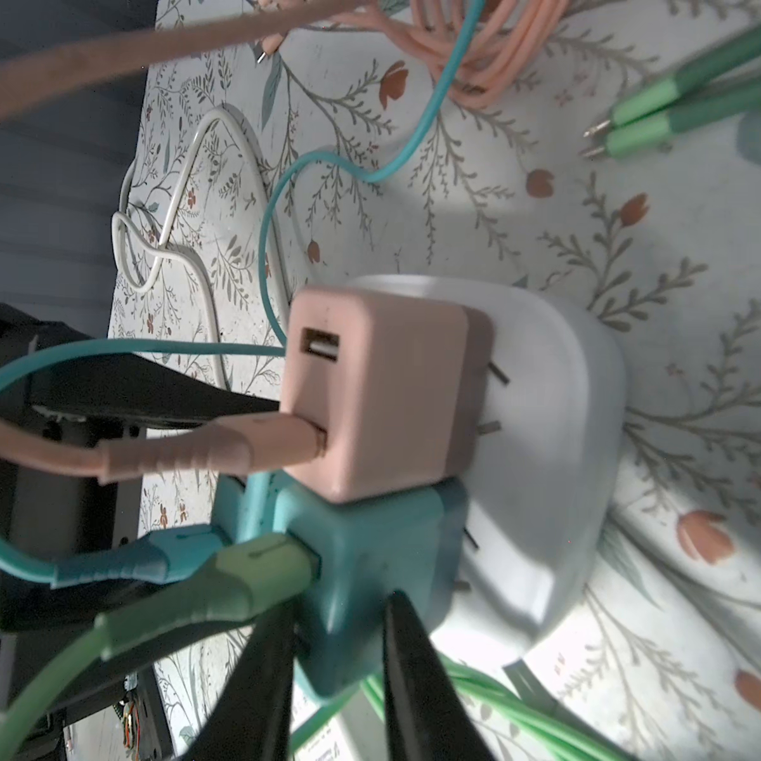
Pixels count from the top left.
How much further along its pointing direction must the tool tip go to reach the level of the rounded white socket at pixel (545, 429)? (Unit: cm) Roughly is fine.
-> 2 cm.
In which direction and by how much should the end effector translate sideways to align with the rounded white socket at pixel (545, 429)?
A. right by 5 cm
B. left by 5 cm
-> A. right by 5 cm
What is the full left/right, up/down, forward/back move of the jaws toward the green-cabled teal cube plug at pixel (373, 547)? (Unit: cm) Roughly is fine.
-> Right by 1 cm / up by 2 cm / forward by 0 cm.
